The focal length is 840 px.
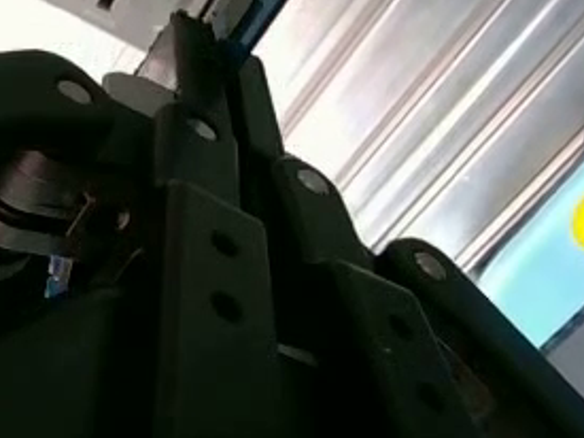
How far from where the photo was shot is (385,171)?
1.322 ft

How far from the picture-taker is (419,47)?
368mm

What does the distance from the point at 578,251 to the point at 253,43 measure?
275mm

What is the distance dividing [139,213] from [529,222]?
31.2 cm

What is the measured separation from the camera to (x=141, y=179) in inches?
4.55

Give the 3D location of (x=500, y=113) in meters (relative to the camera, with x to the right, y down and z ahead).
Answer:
(0.091, -0.048, 0.392)

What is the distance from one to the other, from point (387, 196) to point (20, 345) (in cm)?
34.3

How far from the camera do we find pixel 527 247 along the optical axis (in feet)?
1.30

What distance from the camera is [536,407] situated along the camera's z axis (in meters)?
0.11

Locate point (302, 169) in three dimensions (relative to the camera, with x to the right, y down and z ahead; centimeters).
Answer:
(0.1, -0.8, 13.8)

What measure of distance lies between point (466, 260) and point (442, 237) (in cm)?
2.1

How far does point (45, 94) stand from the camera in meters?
0.11

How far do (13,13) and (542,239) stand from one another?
0.819 feet

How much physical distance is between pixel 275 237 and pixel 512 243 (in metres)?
0.29

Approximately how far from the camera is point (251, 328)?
8.9cm

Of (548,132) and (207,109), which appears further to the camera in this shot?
(548,132)

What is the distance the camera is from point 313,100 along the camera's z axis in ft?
1.23

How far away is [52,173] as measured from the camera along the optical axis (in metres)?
0.11

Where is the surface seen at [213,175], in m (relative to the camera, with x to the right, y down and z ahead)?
(-0.011, -0.006, 0.118)
